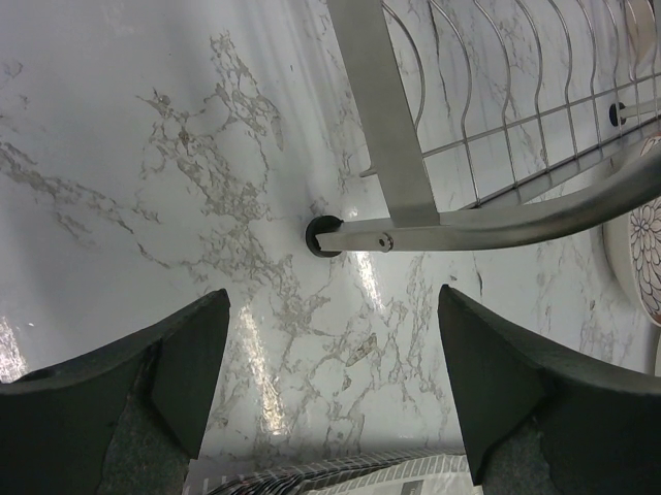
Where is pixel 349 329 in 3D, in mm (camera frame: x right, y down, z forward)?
(8, 48, 239)

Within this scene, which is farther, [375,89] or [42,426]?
[375,89]

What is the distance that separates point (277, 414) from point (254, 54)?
0.188 m

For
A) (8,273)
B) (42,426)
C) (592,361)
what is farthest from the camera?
(8,273)

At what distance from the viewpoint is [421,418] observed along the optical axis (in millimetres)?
272

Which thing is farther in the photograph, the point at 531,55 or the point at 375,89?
the point at 531,55

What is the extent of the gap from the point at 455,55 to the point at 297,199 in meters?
0.169

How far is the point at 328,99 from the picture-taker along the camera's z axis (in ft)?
0.755

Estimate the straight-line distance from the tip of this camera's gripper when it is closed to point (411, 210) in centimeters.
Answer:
4.9

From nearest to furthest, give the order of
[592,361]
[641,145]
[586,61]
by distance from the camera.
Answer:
1. [592,361]
2. [586,61]
3. [641,145]

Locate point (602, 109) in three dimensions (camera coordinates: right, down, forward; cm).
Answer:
(26.9, -14.1, 40.5)

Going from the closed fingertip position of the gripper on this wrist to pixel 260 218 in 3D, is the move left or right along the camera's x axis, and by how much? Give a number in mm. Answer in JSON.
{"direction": "left", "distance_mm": 37}

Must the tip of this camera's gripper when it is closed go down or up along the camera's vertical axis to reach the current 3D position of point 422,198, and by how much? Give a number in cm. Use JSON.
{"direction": "up", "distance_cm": 3.8}

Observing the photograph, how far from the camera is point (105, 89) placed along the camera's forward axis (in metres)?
0.170

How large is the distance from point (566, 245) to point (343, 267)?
24.8 cm

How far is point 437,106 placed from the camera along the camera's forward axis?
27.8 centimetres

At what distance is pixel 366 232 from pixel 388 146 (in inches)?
1.52

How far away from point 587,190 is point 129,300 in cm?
17.5

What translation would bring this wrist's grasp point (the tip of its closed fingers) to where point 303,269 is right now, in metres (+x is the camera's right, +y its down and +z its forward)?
(-0.017, -0.007, 0.073)

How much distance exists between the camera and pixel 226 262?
199mm

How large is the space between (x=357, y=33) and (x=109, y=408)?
14.8 centimetres

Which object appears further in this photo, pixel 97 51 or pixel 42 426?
pixel 97 51

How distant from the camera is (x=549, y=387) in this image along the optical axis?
0.070 m

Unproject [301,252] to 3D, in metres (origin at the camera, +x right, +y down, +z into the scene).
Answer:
(-0.019, 0.002, 0.221)

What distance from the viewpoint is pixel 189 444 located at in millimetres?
108

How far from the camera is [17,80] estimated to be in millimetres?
154

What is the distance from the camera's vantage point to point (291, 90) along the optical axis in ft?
0.713
